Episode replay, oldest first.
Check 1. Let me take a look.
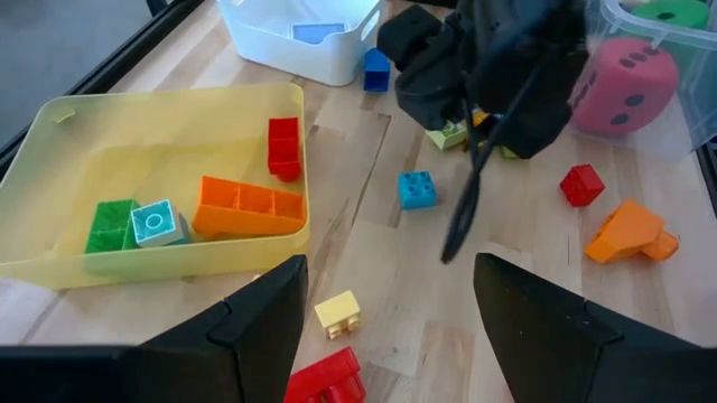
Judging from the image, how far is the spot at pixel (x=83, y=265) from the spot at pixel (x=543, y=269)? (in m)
0.40
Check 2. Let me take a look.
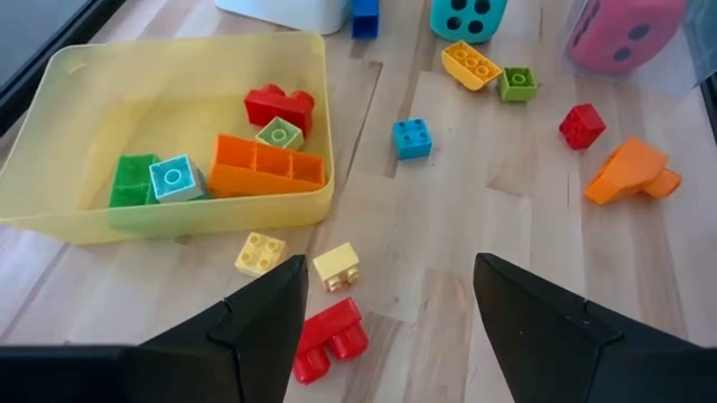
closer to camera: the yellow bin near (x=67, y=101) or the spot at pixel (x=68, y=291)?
spot at pixel (x=68, y=291)
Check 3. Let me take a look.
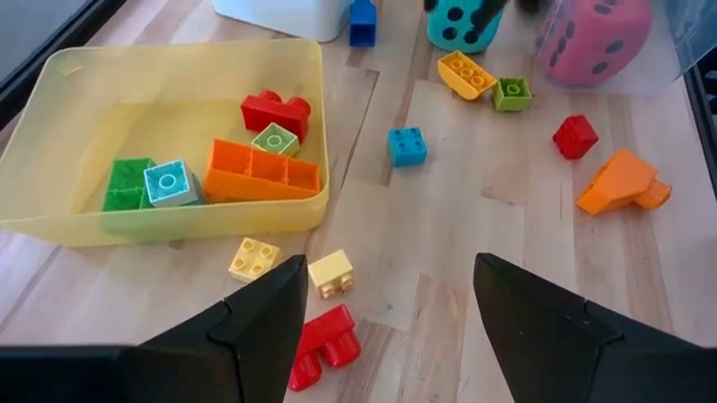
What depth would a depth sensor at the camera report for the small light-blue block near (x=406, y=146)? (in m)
0.35
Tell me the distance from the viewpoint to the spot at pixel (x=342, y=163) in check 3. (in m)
0.37
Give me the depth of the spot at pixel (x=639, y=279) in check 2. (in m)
0.31
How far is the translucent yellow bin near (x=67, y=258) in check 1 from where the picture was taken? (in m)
0.27
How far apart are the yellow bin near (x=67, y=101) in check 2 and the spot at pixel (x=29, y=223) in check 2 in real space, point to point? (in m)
0.16
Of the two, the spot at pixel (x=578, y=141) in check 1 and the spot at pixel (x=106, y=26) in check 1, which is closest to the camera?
spot at pixel (x=578, y=141) in check 1
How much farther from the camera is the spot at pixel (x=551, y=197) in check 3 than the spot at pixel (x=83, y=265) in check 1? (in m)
0.07
